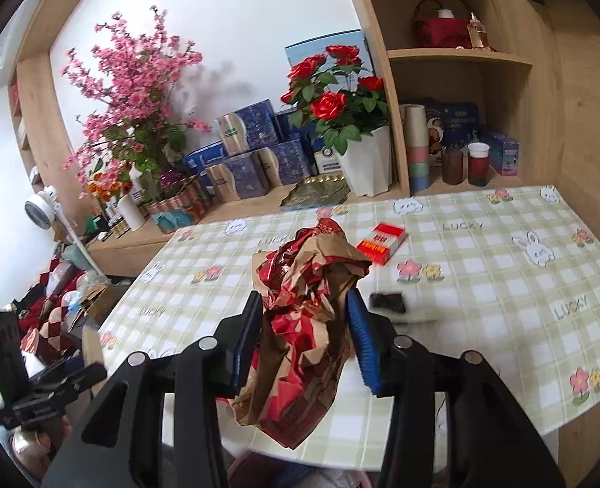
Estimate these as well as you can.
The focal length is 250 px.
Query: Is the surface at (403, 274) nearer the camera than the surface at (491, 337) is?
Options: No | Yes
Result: No
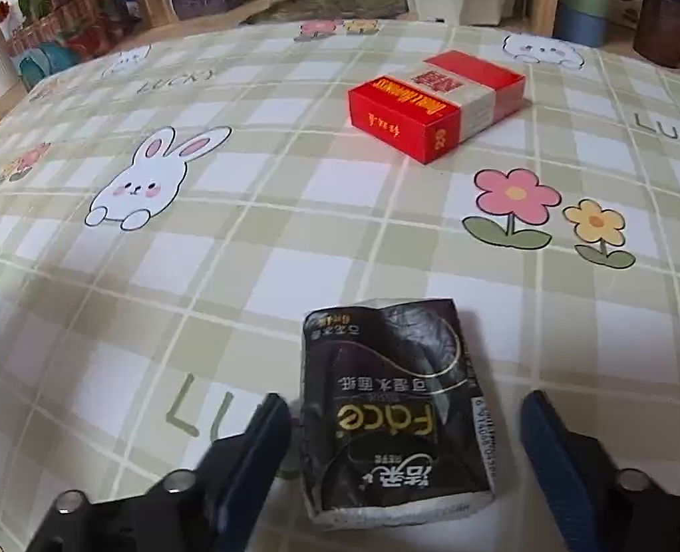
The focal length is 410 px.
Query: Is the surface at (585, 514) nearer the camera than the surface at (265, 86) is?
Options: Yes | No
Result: Yes
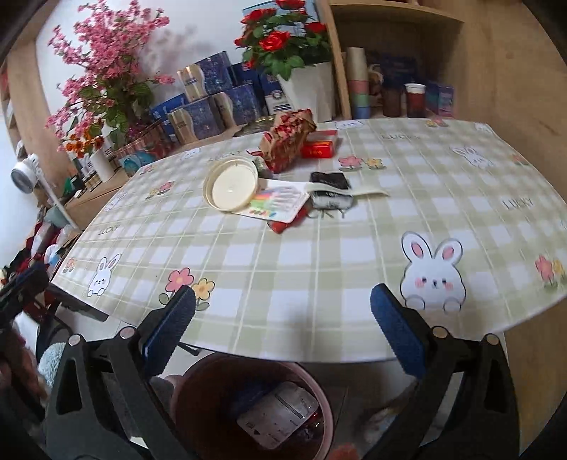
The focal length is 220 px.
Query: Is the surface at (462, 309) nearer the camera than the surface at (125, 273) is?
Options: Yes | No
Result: Yes
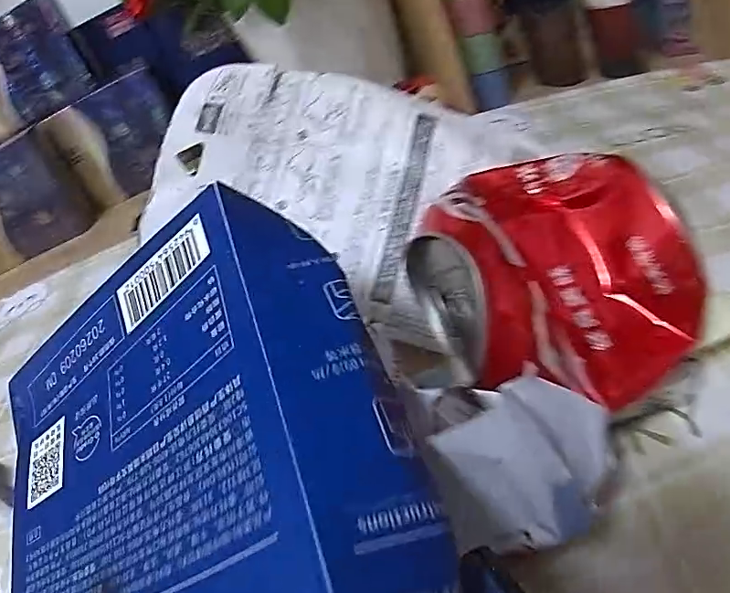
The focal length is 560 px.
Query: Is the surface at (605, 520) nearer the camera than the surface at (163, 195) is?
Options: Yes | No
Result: Yes
